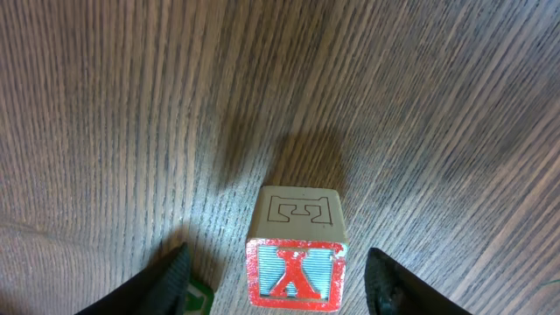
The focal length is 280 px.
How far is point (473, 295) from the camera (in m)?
0.123
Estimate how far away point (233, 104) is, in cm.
9.7
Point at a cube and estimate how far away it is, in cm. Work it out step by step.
Location: (296, 248)
Edges: (246, 244), (345, 251)
Apparent span = sqrt((345 - 246)^2 + (251 - 244)^2) = 99 px
Real span: about 2.9 cm
Depth = focal length * real span / apparent span = 280 * 2.9 / 99 = 8.2 cm
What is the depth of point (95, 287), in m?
0.144
